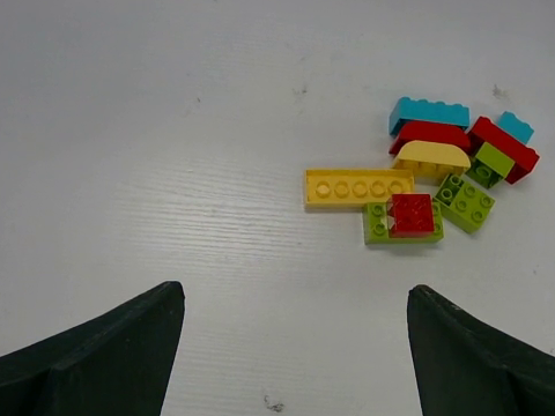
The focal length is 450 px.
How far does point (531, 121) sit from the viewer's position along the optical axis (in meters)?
0.423

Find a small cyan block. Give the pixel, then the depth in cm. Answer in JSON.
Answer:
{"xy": [513, 125], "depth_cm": 38.5}

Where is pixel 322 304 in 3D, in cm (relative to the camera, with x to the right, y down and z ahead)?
(3.6, 7.8, 35.8)

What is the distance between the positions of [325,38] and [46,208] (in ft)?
0.951

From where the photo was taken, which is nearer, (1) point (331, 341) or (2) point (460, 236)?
(1) point (331, 341)

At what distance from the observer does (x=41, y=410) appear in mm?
73

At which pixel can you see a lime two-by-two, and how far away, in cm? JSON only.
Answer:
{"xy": [464, 202], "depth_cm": 37.0}

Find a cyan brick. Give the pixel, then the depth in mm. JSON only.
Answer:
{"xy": [429, 113], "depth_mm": 381}

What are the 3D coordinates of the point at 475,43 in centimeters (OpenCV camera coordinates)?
(19.8, -16.5, 44.9)

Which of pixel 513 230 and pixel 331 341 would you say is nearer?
pixel 331 341

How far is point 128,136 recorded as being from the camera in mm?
398

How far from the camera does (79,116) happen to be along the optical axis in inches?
15.82

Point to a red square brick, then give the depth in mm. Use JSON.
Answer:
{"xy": [412, 214], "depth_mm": 345}

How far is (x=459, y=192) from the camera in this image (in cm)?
37.4

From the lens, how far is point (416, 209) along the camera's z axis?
0.346m

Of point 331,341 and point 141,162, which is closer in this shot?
point 331,341

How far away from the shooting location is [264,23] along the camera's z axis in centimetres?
44.2

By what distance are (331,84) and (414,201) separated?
0.473 feet

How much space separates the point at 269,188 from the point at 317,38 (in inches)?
6.30

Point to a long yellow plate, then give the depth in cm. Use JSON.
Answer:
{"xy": [359, 185], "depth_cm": 38.2}

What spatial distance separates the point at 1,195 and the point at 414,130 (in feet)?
1.114

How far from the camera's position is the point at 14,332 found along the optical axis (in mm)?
342

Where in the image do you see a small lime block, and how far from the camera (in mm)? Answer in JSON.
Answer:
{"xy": [493, 161], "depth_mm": 373}
